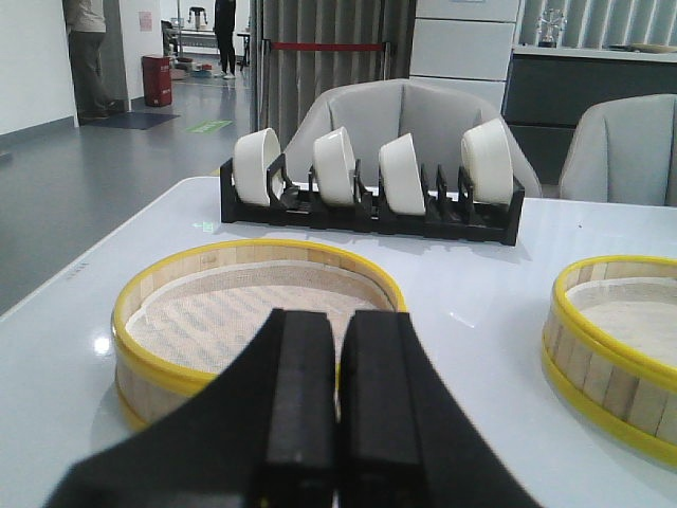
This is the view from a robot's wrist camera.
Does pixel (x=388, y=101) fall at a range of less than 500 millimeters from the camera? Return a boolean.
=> False
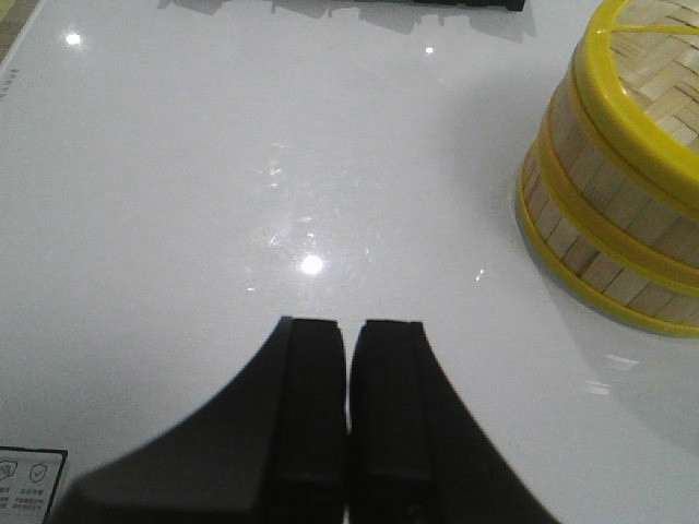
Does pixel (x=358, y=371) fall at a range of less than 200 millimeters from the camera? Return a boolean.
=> True
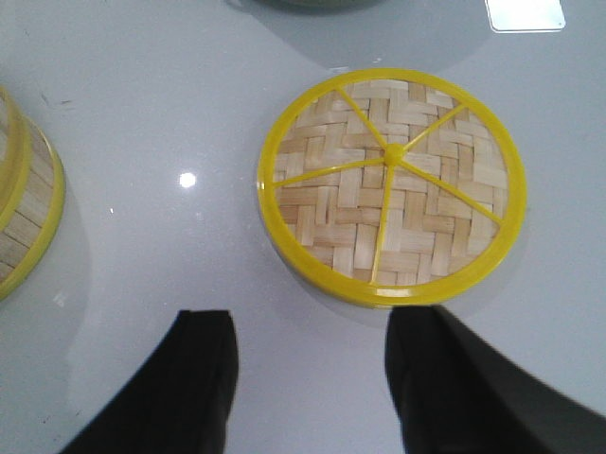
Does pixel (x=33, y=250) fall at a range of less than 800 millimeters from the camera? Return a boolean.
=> True
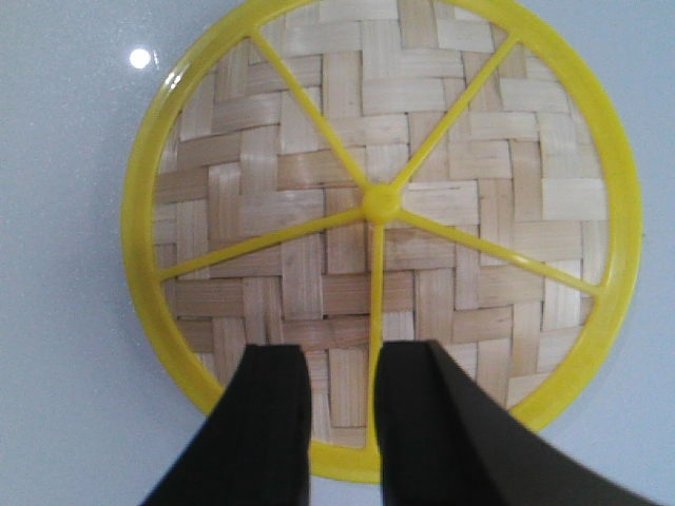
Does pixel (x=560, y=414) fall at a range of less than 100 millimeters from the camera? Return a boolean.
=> False
